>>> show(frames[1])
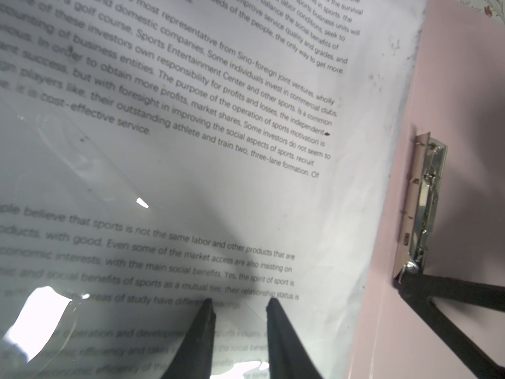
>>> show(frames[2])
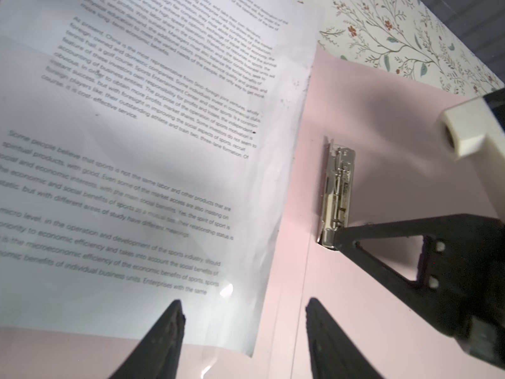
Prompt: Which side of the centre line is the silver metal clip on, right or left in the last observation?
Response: right

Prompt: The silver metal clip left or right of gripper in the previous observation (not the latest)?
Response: right

